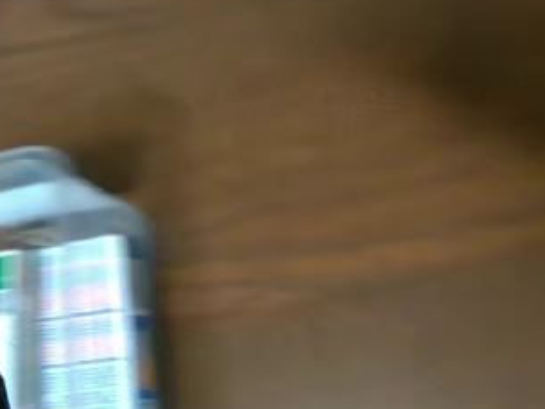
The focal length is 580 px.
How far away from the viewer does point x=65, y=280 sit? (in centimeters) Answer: approximately 33.9 cm
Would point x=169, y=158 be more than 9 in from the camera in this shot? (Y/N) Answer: Y
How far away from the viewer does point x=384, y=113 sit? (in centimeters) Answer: approximately 33.3 cm
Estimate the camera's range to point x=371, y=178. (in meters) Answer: approximately 0.329 m
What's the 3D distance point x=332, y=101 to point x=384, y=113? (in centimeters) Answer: approximately 3.2 cm
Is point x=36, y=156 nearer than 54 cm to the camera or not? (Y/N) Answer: Y
